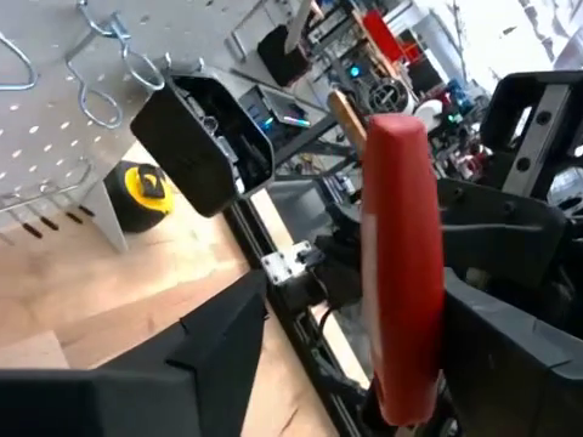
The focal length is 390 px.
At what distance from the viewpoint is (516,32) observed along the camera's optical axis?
14.229 feet

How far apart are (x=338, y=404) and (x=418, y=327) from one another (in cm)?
60.2

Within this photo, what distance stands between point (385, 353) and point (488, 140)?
0.452 ft

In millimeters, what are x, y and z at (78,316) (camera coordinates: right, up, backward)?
(-205, -94, -388)

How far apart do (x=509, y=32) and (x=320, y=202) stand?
3.25 meters

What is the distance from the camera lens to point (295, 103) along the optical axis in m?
2.58

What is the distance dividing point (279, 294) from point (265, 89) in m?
1.82

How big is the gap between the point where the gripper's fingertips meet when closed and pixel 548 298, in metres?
0.09

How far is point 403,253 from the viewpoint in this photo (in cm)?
8.2

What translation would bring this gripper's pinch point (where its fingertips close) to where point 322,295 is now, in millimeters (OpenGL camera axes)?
(34, -102, -514)

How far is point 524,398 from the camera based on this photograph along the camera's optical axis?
6.2cm

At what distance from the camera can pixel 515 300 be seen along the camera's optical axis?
0.492 ft

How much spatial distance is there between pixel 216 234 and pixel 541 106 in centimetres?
53.0

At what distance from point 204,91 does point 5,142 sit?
166 millimetres

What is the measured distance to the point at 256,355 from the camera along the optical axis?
0.09m

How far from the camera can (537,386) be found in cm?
5.9

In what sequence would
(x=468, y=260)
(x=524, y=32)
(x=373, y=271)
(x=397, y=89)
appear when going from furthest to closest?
(x=524, y=32) > (x=397, y=89) > (x=468, y=260) > (x=373, y=271)

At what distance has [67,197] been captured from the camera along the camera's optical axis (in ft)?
1.36

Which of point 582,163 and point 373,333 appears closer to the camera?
point 373,333

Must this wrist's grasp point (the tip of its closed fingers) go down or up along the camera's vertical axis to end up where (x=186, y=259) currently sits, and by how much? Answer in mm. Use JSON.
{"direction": "down", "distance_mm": 36}

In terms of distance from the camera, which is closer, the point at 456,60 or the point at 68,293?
the point at 68,293

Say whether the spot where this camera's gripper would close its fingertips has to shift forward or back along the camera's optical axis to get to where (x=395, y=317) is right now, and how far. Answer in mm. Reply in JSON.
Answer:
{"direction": "back", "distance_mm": 23}

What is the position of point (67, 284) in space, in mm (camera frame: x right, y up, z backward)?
(-220, -65, -397)

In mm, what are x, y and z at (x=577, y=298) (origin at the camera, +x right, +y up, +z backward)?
(115, -32, -150)

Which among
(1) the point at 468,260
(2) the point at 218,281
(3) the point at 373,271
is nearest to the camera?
(3) the point at 373,271

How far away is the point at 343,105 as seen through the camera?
1846 millimetres

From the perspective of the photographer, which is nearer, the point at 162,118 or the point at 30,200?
the point at 162,118
